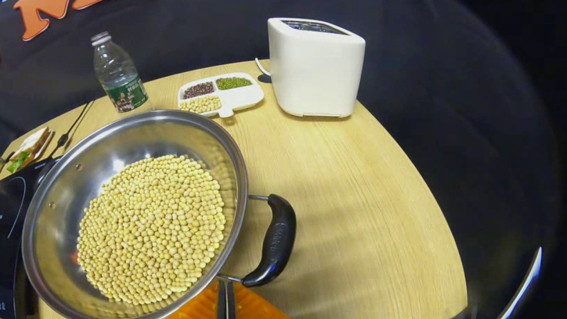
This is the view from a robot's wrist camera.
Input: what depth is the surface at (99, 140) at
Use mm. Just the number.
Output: 220
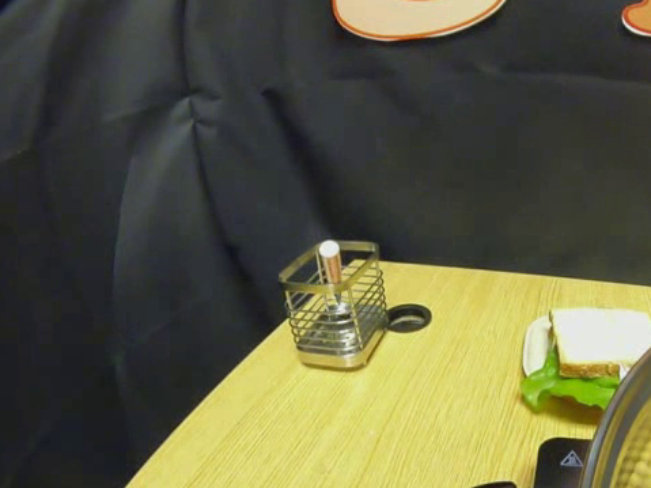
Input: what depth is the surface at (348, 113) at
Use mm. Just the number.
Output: 657
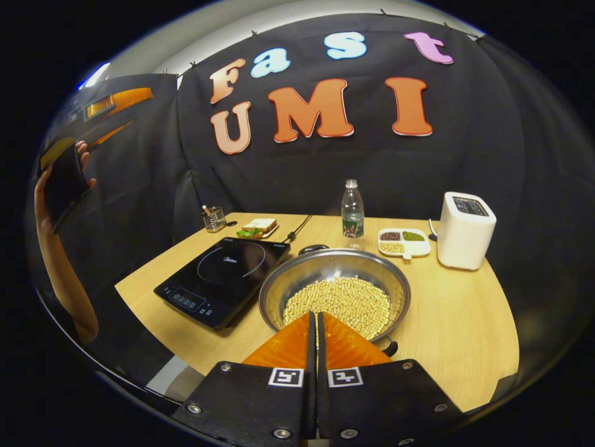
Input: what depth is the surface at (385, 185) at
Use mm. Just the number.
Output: 748
